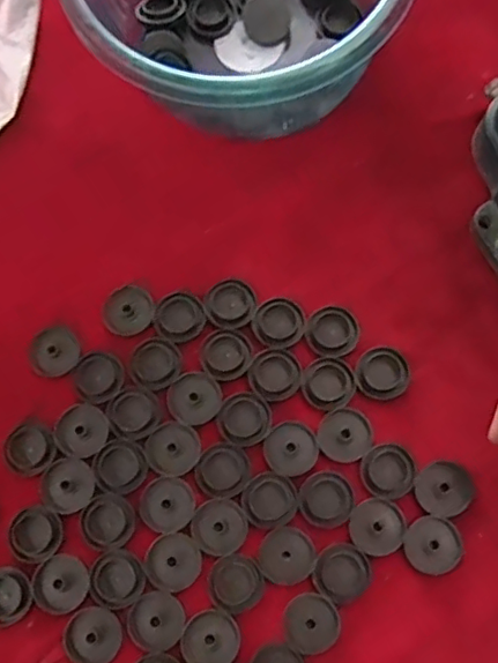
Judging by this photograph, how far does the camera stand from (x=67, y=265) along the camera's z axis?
461 millimetres

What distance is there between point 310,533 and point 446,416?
4.28 inches

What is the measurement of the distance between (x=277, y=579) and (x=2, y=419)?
0.199 meters

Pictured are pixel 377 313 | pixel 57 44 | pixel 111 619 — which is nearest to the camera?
pixel 111 619

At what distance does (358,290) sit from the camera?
16.52 inches

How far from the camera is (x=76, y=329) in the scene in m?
0.437

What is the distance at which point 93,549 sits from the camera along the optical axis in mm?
384

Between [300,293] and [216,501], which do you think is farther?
[300,293]

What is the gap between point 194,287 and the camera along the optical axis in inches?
17.43

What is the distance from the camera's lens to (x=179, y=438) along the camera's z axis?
1.309 feet

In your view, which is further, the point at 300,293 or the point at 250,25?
the point at 250,25

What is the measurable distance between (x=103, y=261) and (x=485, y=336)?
25.9 centimetres

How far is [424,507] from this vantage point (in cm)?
37.0

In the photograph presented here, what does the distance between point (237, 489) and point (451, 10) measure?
0.380 m

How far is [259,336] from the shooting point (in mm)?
412

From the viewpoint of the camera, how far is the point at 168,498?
38.8 cm

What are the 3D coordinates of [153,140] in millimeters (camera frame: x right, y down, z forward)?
(-65, -130, 473)

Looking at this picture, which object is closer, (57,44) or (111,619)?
(111,619)

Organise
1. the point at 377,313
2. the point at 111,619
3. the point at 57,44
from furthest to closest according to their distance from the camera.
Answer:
the point at 57,44 > the point at 377,313 > the point at 111,619

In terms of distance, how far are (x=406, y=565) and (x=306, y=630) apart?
0.226 ft

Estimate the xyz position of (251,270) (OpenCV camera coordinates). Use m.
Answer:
(0.003, -0.039, 0.440)

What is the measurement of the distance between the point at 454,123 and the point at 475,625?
0.326m

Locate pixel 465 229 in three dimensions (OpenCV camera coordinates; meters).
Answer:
(0.142, -0.065, 0.423)
